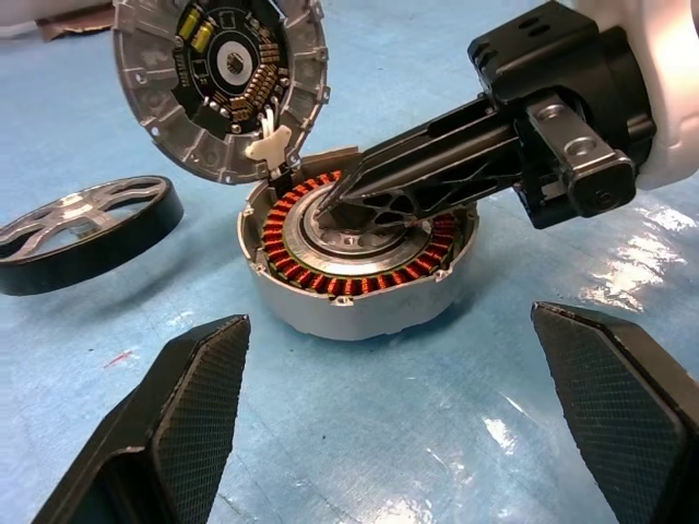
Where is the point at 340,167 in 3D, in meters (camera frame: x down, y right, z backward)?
(-0.047, -0.005, -0.207)

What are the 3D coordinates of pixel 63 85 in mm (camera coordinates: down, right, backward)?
(-147, -235, -344)

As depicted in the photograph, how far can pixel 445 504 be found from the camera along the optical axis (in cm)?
13.6

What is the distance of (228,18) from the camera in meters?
0.164

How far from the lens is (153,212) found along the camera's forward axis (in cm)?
19.0

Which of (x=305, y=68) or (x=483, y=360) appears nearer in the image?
(x=483, y=360)

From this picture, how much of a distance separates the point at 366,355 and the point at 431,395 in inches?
1.15

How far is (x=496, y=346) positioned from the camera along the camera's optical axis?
17.1cm

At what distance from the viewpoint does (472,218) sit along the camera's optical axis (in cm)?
16.3

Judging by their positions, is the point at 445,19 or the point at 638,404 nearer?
the point at 638,404

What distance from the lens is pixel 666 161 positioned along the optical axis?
0.117 metres

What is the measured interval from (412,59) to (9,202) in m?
0.291

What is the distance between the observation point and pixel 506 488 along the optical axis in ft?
0.454

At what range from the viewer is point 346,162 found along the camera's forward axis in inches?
8.13

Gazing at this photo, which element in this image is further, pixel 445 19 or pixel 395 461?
pixel 445 19

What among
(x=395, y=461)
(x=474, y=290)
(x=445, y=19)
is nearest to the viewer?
(x=395, y=461)

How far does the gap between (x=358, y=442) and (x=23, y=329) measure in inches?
6.28

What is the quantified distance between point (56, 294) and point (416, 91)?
25.4 centimetres

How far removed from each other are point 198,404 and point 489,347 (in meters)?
0.127

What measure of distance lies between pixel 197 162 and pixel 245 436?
0.105 meters

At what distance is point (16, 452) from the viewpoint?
0.153m

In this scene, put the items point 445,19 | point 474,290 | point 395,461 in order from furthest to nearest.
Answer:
point 445,19, point 474,290, point 395,461

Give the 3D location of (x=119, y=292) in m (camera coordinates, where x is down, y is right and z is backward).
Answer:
(0.013, -0.110, -0.201)
